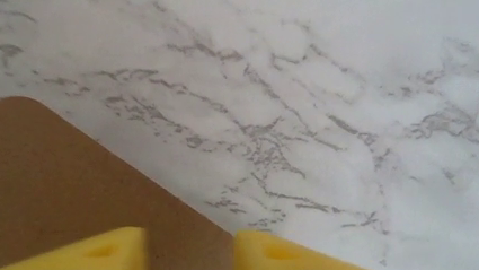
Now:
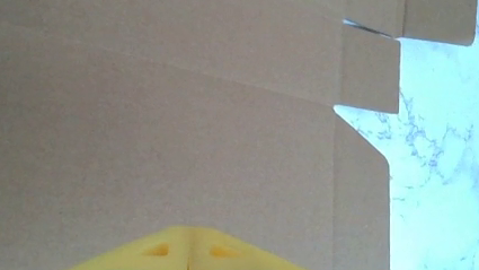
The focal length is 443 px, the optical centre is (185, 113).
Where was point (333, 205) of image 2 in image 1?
out of view
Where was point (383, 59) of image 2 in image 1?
out of view
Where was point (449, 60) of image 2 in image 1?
out of view
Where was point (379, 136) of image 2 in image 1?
out of view
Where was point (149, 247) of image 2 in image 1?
on the gripper
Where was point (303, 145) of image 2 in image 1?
out of view
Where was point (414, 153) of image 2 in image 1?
out of view
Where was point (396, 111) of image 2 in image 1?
out of view
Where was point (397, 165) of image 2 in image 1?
out of view
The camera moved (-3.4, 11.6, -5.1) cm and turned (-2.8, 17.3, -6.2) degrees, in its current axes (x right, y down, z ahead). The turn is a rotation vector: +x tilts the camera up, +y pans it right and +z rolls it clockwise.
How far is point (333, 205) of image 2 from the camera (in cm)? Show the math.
In image 1: out of view, so can't triangulate
Depth ≈ 23.2 cm
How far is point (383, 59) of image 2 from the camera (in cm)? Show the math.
In image 1: out of view, so can't triangulate
Depth ≈ 27.3 cm
